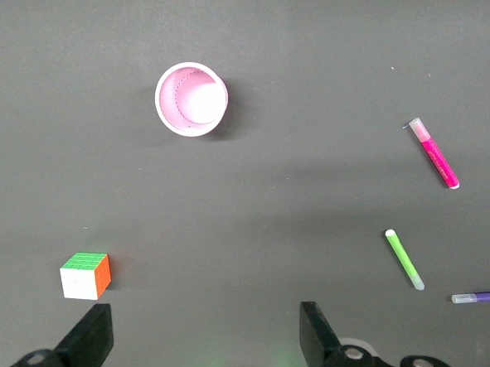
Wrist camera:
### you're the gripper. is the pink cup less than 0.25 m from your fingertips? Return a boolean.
false

